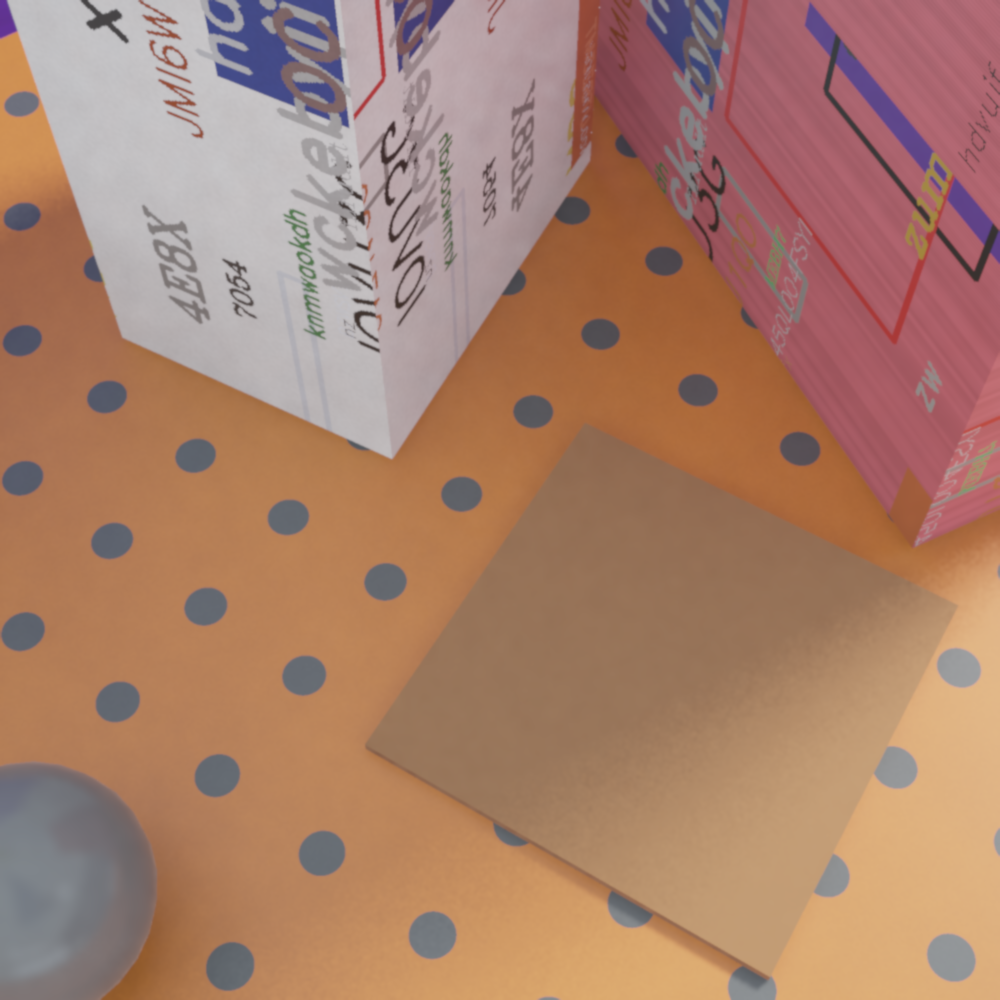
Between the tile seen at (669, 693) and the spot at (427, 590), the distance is 2.1 inches.
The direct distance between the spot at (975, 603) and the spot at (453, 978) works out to 4.9 inches.
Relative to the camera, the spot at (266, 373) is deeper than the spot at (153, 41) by 2.8 inches.
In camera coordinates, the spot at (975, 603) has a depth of 12.5 inches.
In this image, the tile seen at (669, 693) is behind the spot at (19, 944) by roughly 2.3 inches.
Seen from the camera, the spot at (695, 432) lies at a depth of 13.3 inches.
